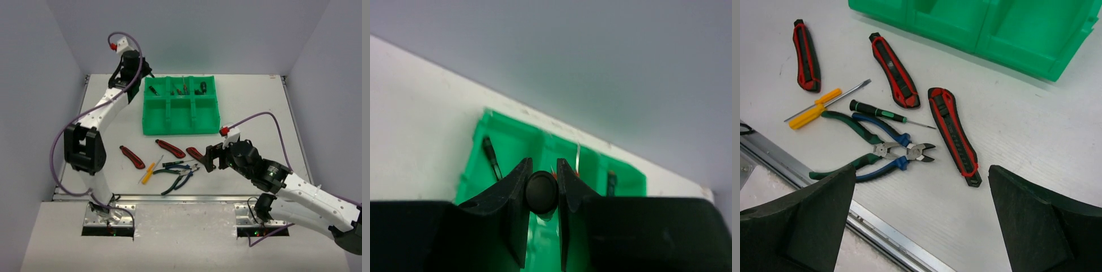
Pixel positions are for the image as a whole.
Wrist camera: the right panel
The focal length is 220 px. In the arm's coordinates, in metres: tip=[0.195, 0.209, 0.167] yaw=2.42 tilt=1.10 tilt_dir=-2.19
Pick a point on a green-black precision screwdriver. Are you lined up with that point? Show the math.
Green-black precision screwdriver: pixel (882, 111)
Spot straight below the gripper: (948, 183)
Error right in the image ≈ -0.098 m
Error up in the image ≈ 0.111 m
Image right, in the arm's axes = (cos(yaw), sin(yaw)) = (cos(2.42), sin(2.42)) = (-0.751, 0.661)
Image up, in the arm's axes = (-sin(yaw), cos(yaw)) = (-0.661, -0.751)
Move = error right × image right + error up × image up = -0.098 × (-0.751, 0.661) + 0.111 × (-0.661, -0.751) = (0.000, -0.148) m
Goal = tip + move = (0.195, 0.209) + (0.000, -0.148) = (0.195, 0.061) m
Length of the move = √(0.000² + (-0.148)²) = 0.148 m
Lined up (within 0.02 m)? 0.148 ≥ 0.02, so no
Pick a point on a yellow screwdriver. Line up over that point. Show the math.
Yellow screwdriver: pixel (816, 107)
Spot straight below the gripper: (948, 183)
Error right in the image ≈ -0.217 m
Error up in the image ≈ 0.129 m
Image right, in the arm's axes = (cos(yaw), sin(yaw)) = (cos(2.42), sin(2.42)) = (-0.751, 0.661)
Image up, in the arm's axes = (-sin(yaw), cos(yaw)) = (-0.661, -0.751)
Move = error right × image right + error up × image up = -0.217 × (-0.751, 0.661) + 0.129 × (-0.661, -0.751) = (0.078, -0.240) m
Goal = tip + move = (0.195, 0.209) + (0.078, -0.240) = (0.273, -0.031) m
Length of the move = √(0.078² + (-0.240)²) = 0.252 m
Lined up before moving (within 0.02 m)? 0.252 ≥ 0.02, so no
